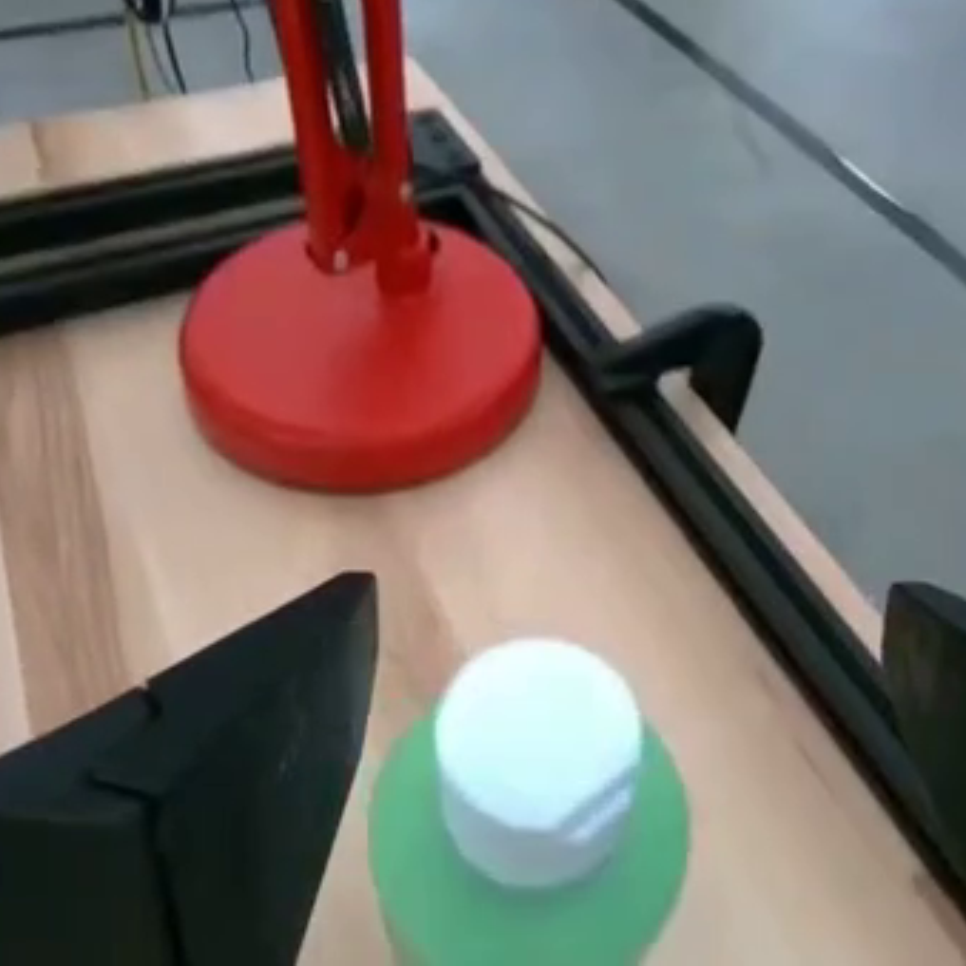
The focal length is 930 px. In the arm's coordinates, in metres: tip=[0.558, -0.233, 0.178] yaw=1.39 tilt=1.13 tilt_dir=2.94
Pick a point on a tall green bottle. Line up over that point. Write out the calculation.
Tall green bottle: pixel (528, 793)
Going straight down, the gripper lands at: (621, 704)
Offset right in the picture ≈ -0.012 m
Offset up in the picture ≈ -0.012 m
Picture right, in the arm's axes = (cos(yaw), sin(yaw)) = (cos(1.39), sin(1.39)) = (0.180, 0.984)
Picture up, in the arm's axes = (-sin(yaw), cos(yaw)) = (-0.984, 0.180)
Move = offset right × picture right + offset up × picture up = -0.012 × (0.180, 0.984) + (-0.012) × (-0.984, 0.180) = (0.010, -0.014) m
Goal = tip + move = (0.558, -0.233) + (0.010, -0.014) = (0.568, -0.247) m
Length of the move = √(0.010² + (-0.014)²) = 0.017 m
Already lined up (within 0.02 m)? 0.017 < 0.02, so yes
